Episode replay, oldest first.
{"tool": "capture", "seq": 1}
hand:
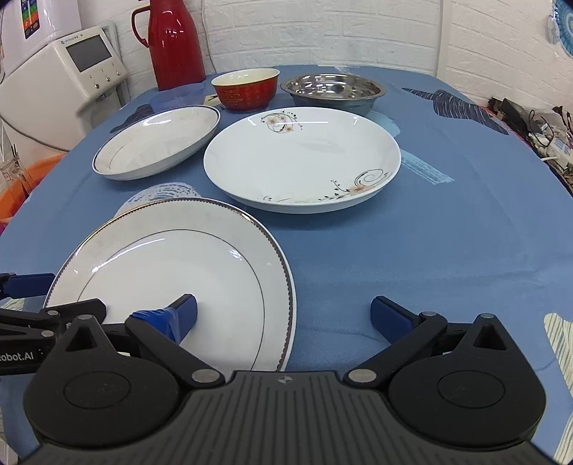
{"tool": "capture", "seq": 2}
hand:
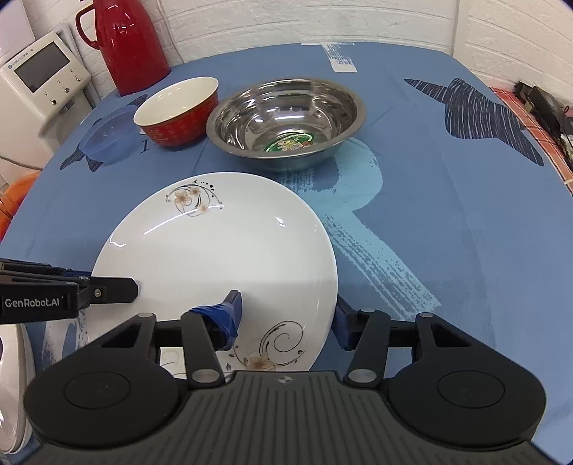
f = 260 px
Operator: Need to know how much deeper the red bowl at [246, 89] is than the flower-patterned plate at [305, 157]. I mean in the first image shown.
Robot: About 6.7 cm.
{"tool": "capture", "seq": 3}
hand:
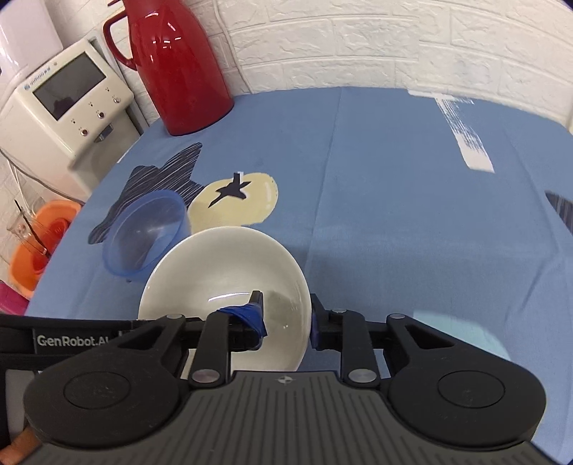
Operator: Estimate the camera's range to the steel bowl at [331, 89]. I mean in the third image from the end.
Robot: About 36.0 cm.
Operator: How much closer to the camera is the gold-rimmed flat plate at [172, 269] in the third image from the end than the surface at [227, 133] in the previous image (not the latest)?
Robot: 6.7 cm.
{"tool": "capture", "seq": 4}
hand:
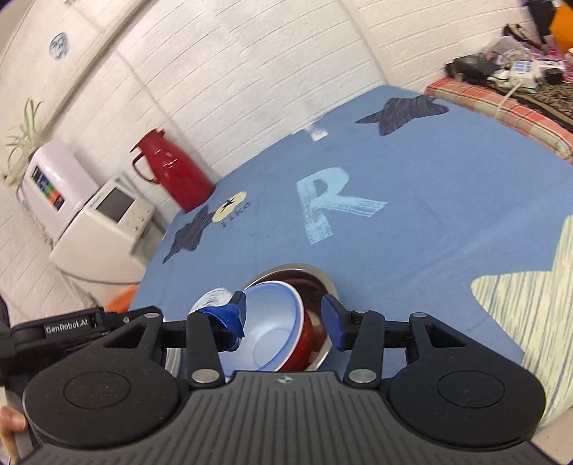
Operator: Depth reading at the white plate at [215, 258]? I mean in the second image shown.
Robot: About 17.5 cm.
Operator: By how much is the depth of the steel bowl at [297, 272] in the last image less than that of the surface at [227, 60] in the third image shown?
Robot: 14.4 cm.
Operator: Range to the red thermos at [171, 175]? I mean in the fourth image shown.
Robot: About 77.9 cm.
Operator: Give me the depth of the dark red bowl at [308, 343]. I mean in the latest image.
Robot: About 20.3 cm.
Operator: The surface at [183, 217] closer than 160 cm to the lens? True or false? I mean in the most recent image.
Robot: True.
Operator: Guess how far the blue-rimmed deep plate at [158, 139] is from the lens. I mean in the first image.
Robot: About 32.9 cm.
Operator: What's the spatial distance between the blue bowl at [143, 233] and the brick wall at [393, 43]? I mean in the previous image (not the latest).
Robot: About 45.2 cm.
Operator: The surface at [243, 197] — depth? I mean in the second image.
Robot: About 17.7 cm.
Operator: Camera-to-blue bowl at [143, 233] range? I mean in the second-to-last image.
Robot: About 27.5 cm.
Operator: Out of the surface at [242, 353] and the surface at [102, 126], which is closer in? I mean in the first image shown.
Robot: The surface at [242, 353].
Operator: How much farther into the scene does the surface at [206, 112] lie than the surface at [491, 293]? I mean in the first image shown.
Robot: About 17.9 cm.
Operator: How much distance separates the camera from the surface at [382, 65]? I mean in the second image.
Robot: About 38.0 cm.
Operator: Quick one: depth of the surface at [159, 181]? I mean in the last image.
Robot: About 79.8 cm.
